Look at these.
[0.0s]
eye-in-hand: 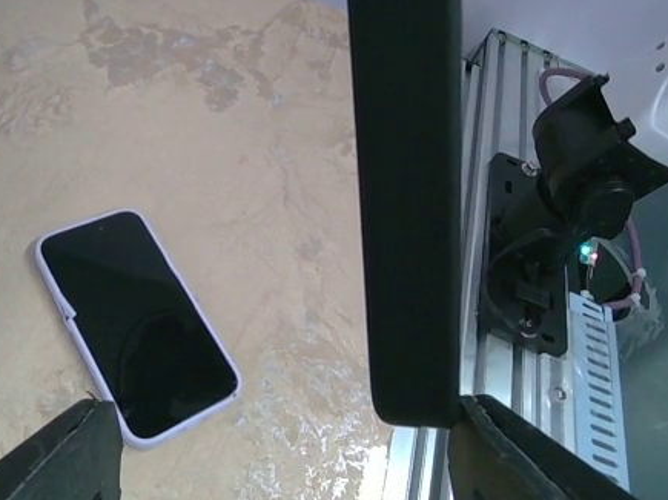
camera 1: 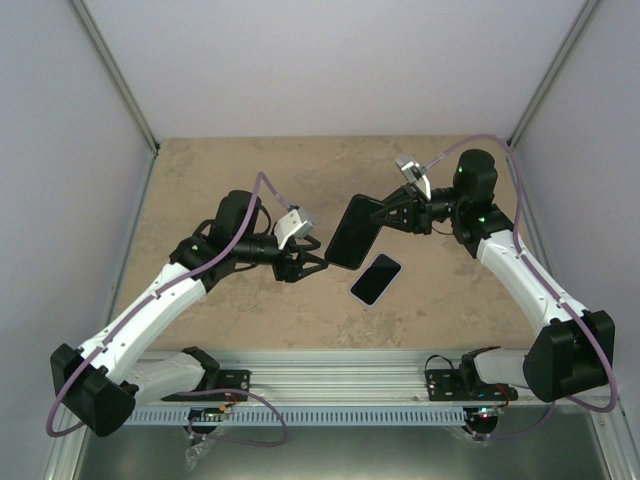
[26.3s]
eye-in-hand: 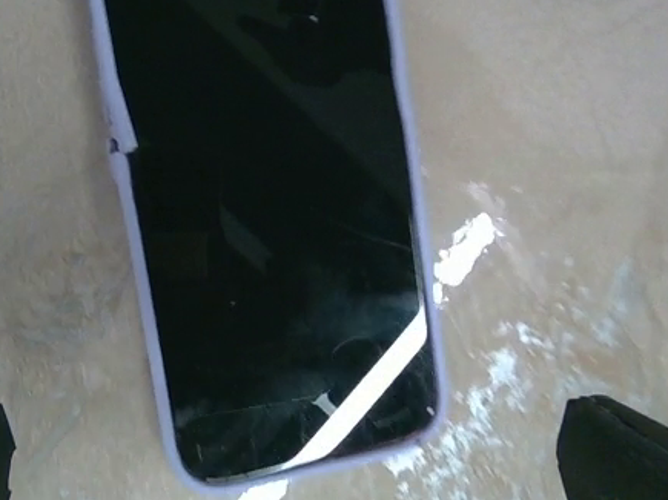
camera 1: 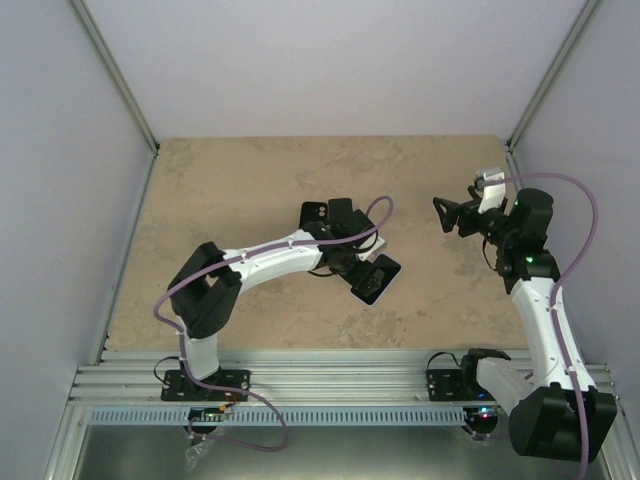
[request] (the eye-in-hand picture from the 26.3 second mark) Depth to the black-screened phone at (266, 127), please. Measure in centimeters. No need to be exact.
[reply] 15 centimeters
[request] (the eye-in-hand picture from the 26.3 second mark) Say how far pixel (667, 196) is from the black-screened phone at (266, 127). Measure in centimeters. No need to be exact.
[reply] 13 centimeters
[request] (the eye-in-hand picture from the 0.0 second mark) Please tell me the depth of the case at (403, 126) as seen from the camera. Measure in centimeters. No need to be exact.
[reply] 7 centimeters
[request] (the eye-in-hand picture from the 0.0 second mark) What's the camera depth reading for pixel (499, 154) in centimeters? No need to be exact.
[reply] 58 centimeters
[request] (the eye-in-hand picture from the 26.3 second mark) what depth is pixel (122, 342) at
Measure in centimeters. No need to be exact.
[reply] 15 centimeters
